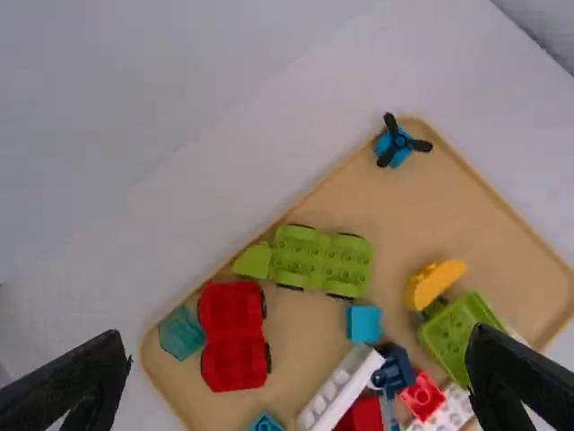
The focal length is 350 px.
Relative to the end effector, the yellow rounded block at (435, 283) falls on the right.
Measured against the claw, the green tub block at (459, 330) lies right.
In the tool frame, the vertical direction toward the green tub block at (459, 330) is down.
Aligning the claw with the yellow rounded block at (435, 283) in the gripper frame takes 13.0 cm to the right and 12.4 cm down.
